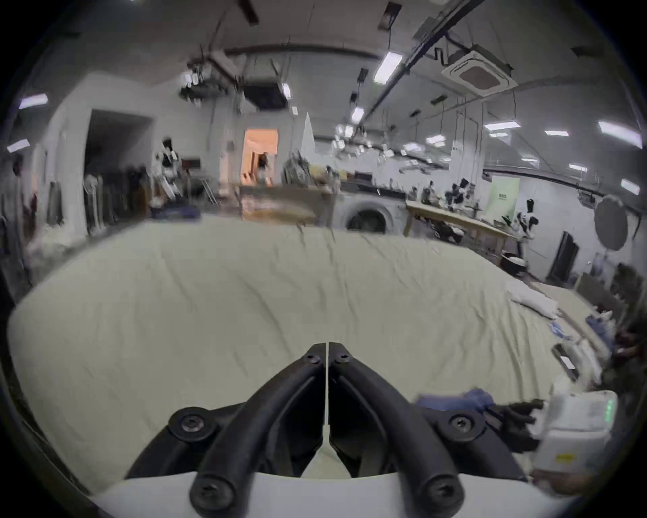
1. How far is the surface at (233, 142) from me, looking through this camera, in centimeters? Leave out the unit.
512.1
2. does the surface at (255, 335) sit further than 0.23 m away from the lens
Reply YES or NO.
YES
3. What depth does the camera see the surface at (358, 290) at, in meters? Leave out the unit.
0.464
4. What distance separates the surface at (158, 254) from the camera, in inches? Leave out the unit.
17.3
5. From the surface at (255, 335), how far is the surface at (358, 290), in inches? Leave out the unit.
10.5
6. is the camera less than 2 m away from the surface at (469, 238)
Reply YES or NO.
NO
